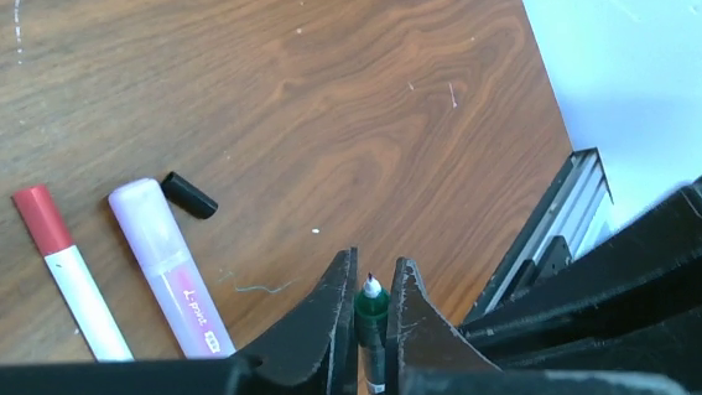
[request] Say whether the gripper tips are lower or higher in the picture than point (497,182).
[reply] The gripper tips are lower in the picture.
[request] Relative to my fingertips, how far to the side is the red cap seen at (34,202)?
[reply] Should be 15.1 cm to the left.
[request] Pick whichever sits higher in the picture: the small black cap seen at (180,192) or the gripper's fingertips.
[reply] The small black cap seen at (180,192) is higher in the picture.
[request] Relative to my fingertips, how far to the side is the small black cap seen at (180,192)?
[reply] Should be 11.0 cm to the left.
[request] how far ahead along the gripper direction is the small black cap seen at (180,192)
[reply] It's 8.7 cm.
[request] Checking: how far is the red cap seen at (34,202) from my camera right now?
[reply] Maybe 20.6 cm.
